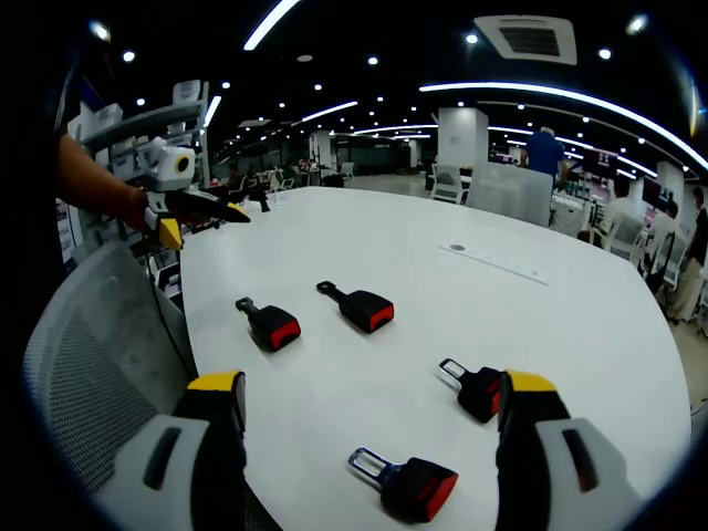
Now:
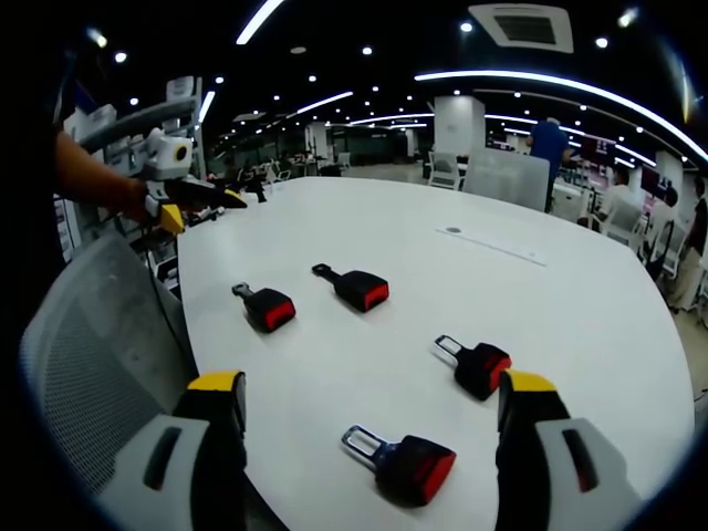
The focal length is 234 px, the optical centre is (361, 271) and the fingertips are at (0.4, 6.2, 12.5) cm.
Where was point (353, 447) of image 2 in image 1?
[359, 468]
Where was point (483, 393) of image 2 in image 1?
[485, 416]
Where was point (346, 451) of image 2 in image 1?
[352, 472]
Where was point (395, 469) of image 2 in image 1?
[400, 489]
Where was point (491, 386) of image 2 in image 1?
[493, 409]
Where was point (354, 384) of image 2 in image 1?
[359, 405]
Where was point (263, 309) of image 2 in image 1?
[269, 327]
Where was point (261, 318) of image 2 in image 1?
[266, 336]
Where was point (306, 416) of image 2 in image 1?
[312, 435]
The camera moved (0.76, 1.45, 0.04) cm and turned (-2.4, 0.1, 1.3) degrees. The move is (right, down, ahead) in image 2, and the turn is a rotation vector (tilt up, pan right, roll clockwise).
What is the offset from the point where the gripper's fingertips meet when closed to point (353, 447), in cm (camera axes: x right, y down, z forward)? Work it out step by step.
Match in image 1: (359, 468)
Lens distortion: too large to triangulate
Depth ≈ 14.5 cm
Right of the camera ≈ -0.6 cm
Down from the camera ≈ 13.8 cm
Offset = (right, down, depth) − fingertips = (-0.6, 13.8, 14.5) − (0.4, 6.2, 12.5) = (-1.0, 7.6, 2.0) cm
Between the fingers? no
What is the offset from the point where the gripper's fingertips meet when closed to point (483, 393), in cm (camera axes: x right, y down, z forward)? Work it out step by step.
Match in image 1: (485, 416)
Lens distortion: too large to triangulate
Depth ≈ 17.0 cm
Right of the camera ≈ 11.1 cm
Down from the camera ≈ 11.0 cm
Offset = (right, down, depth) − fingertips = (11.1, 11.0, 17.0) − (0.4, 6.2, 12.5) = (10.7, 4.8, 4.5) cm
Between the fingers? no
